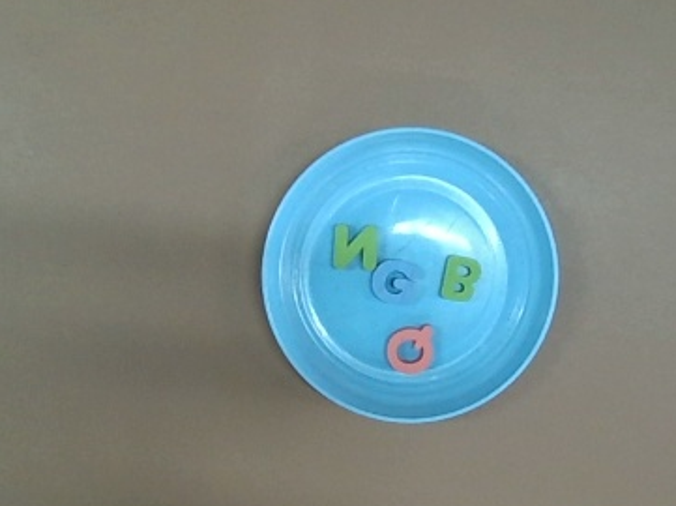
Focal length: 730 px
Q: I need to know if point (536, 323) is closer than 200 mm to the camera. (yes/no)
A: No
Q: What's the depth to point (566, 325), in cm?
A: ~49.5 cm
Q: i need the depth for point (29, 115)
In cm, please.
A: ~52.6 cm
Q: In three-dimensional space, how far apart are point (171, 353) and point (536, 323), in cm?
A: ~25.7 cm
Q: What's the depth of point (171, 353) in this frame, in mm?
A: ~523 mm
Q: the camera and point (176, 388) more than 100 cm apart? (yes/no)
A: No
